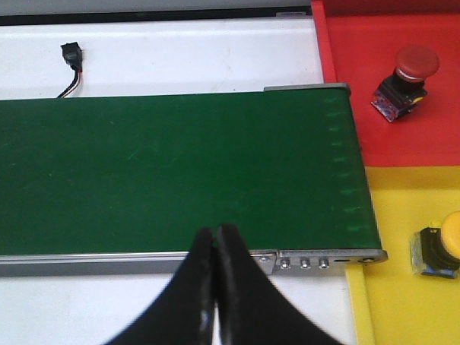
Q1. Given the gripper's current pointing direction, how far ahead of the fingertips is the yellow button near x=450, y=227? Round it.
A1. 0.14 m.

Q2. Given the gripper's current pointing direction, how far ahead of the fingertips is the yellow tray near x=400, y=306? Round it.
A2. 0.15 m.

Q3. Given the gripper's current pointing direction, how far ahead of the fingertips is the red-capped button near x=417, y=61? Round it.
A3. 0.26 m.

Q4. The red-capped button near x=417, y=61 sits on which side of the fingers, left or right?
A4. Right.

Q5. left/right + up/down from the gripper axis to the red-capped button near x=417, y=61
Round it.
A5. Right by 0.18 m, then up by 0.03 m.

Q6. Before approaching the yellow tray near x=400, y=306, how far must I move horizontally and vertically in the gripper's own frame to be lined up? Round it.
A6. Right by 0.15 m, then down by 0.16 m.

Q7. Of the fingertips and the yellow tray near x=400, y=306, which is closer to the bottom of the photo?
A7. The yellow tray near x=400, y=306.

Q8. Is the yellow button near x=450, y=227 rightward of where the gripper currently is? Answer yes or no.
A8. Yes.

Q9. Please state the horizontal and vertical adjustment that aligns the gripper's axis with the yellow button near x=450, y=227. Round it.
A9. Right by 0.17 m, then down by 0.07 m.

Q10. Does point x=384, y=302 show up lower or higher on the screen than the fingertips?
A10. Lower.

